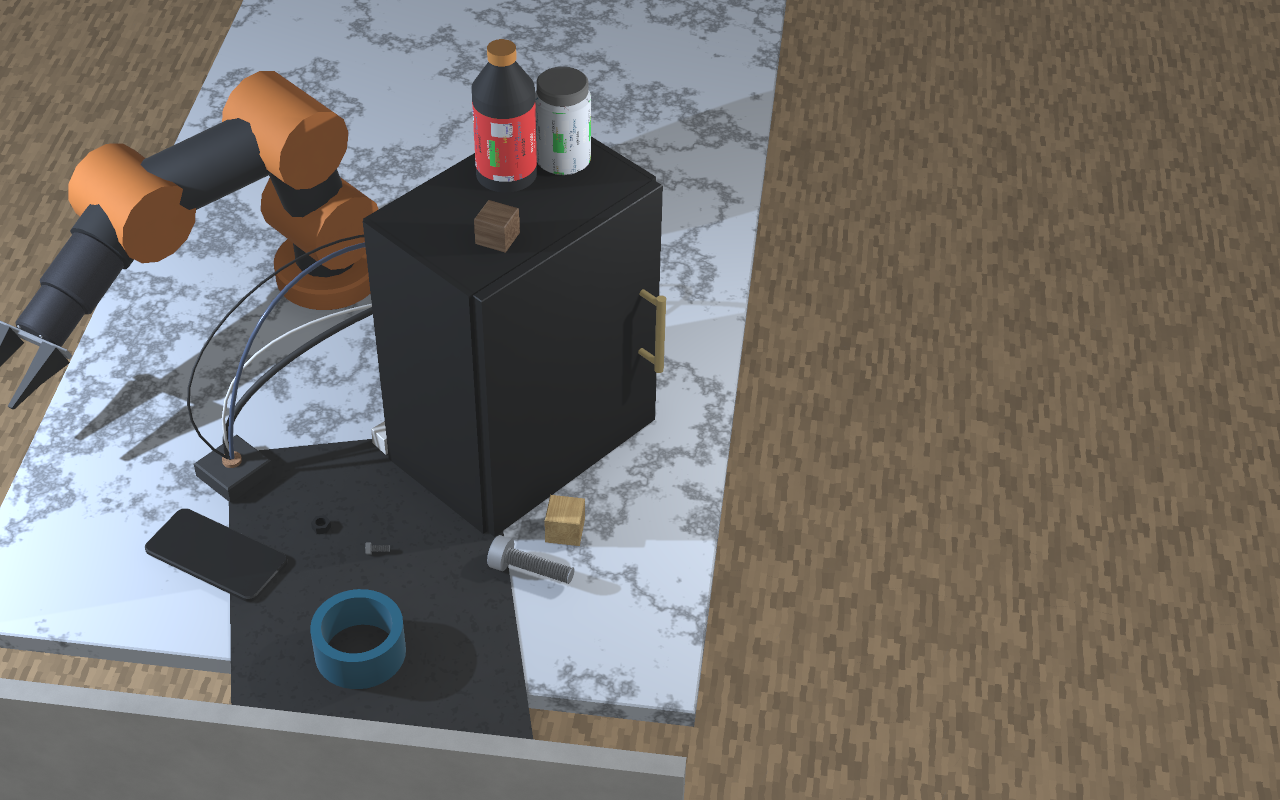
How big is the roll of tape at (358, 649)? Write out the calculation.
True span ≈ 10.8 cm
Edges: (352, 590), (363, 688)
Span in pixels = √((363 - 352)² + (688 - 590)²) = 99 px
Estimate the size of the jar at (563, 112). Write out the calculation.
True span ≈ 11.6 cm
Edges: (563, 66), (563, 174)
Span in pixels = 174 - 66 = 108 px
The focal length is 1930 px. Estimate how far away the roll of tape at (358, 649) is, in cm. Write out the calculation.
Distance = focal length · true span / span in pixels = 1930 · 10.8 / 99 = 210.5 cm
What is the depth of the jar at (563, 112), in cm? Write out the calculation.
Distance = focal length · true span / span in pixels = 1930 · 11.6 / 108 = 207.3 cm
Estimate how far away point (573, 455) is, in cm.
225.1
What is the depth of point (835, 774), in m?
2.841
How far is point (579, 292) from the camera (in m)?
2.079
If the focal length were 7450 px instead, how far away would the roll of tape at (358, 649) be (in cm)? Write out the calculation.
Distance = focal length · true span / span in pixels = 7450 · 10.8 / 99 = 812.7 cm
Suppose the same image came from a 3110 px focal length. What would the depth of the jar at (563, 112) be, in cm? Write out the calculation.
Distance = focal length · true span / span in pixels = 3110 · 11.6 / 108 = 334.0 cm
